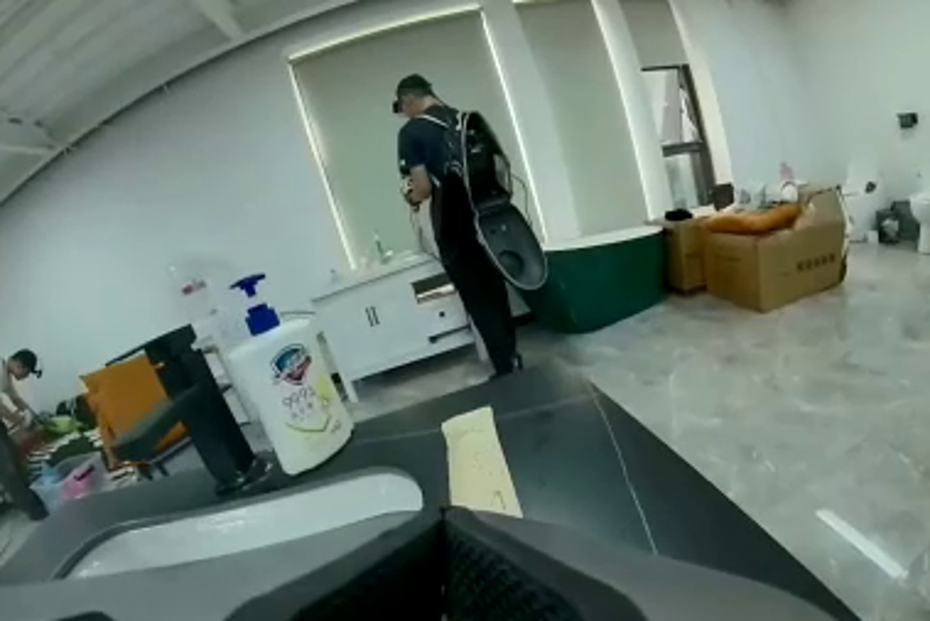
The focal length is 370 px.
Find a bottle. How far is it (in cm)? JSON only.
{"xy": [293, 398], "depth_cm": 35.3}
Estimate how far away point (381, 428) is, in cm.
41.6
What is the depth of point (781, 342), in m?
1.500
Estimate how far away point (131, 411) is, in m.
1.444
